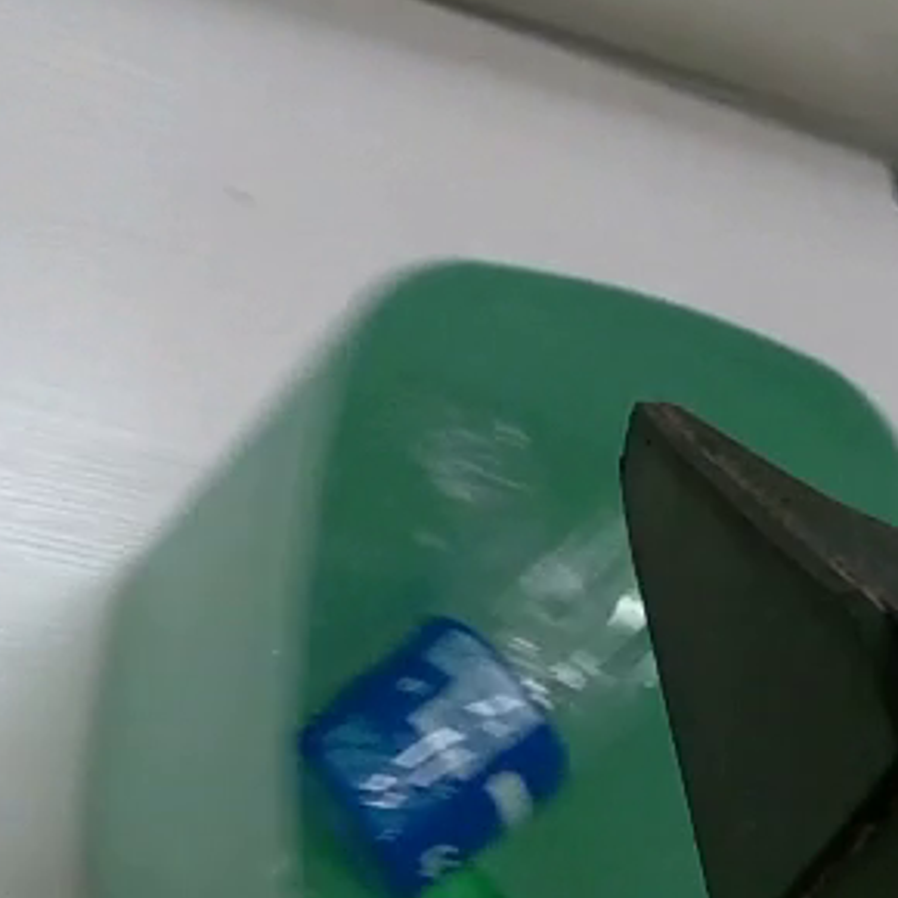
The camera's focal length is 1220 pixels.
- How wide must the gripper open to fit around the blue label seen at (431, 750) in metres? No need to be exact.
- 0.07 metres.
